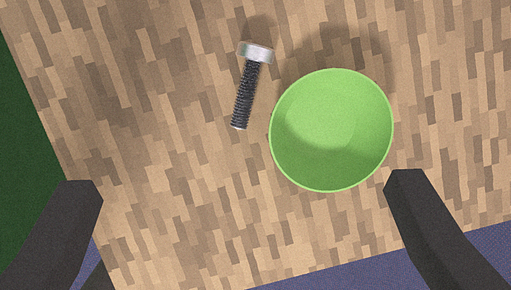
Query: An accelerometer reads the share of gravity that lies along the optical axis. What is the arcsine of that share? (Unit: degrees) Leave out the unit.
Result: 75
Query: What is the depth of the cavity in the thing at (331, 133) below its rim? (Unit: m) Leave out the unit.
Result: 0.045
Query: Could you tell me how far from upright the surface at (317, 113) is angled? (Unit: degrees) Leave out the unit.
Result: 90
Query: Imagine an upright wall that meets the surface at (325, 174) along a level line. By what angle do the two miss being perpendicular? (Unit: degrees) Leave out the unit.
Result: 62
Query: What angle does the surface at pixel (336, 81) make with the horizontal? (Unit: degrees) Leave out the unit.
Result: 57
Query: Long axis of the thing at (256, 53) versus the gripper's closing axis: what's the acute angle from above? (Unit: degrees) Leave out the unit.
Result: 75
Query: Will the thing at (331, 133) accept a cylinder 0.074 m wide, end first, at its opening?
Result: Yes
